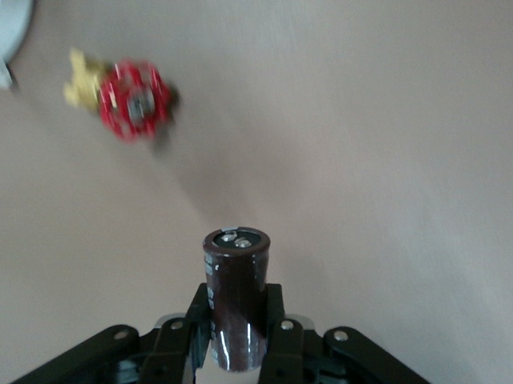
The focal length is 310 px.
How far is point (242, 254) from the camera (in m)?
0.122
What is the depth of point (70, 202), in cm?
26.5
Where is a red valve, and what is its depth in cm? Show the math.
Location: (134, 98)
Edge pixels: (135, 62), (135, 139)
Apparent size = 139 - 62 = 77 px
True size ≈ 4.7 cm
Distance = focal length × true size / apparent size = 310 × 4.7 / 77 = 18.9 cm
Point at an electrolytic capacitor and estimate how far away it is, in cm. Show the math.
Location: (236, 251)
Edge pixels: (208, 299), (265, 299)
Apparent size = 265 - 208 = 57 px
True size ≈ 2.4 cm
Distance = focal length × true size / apparent size = 310 × 2.4 / 57 = 13.1 cm
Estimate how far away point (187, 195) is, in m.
0.243
